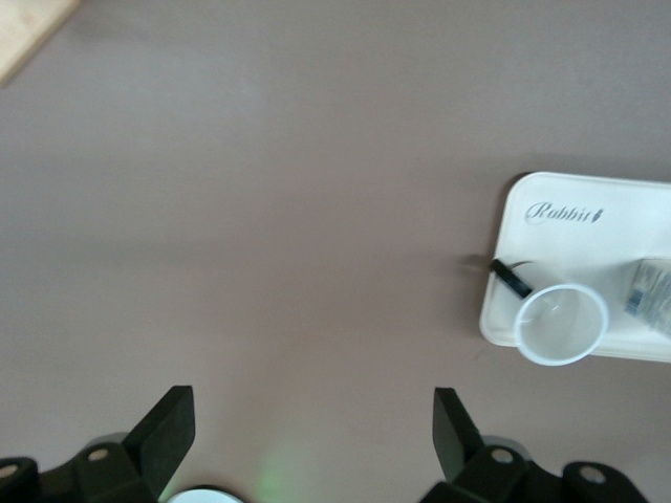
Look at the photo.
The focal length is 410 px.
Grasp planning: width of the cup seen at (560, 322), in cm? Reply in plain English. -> Edge to edge, the cup seen at (560, 322) spans 8.3 centimetres.
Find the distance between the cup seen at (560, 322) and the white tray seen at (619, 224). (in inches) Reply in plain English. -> Taking depth into account, the cup seen at (560, 322) and the white tray seen at (619, 224) are 5.3 inches apart.
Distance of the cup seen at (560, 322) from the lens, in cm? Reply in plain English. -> The cup seen at (560, 322) appears at a camera distance of 49.6 centimetres.
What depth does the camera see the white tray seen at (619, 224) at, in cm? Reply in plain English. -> In this image, the depth of the white tray seen at (619, 224) is roughly 47.6 centimetres.
